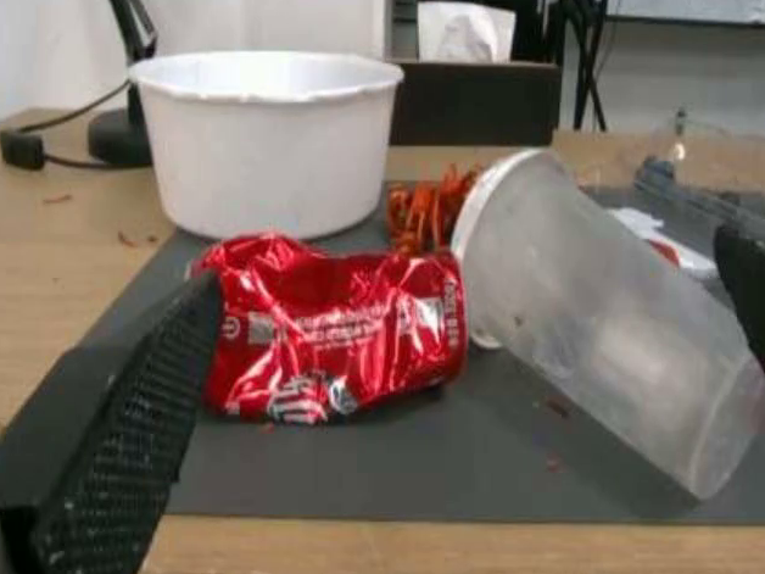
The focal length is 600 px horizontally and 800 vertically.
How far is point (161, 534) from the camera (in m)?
0.220
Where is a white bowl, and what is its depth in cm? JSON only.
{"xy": [267, 138], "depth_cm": 41.4}
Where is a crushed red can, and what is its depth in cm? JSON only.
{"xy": [328, 335], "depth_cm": 28.2}
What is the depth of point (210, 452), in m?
0.257
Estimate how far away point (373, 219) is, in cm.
50.3
